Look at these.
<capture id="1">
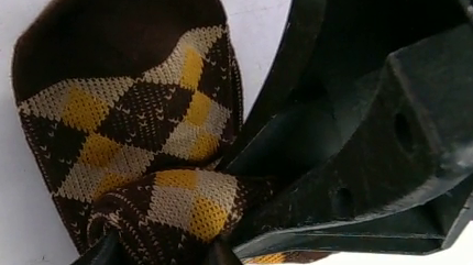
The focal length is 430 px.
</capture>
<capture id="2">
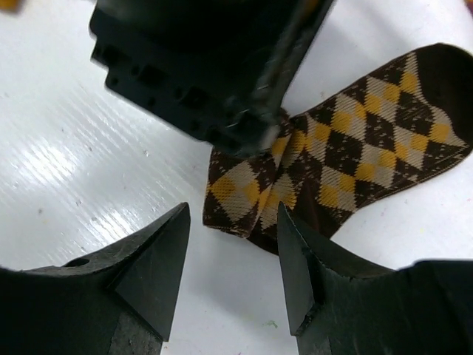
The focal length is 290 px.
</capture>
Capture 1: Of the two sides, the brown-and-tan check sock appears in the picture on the left.
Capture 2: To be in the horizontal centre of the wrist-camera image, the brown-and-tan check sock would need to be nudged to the left.
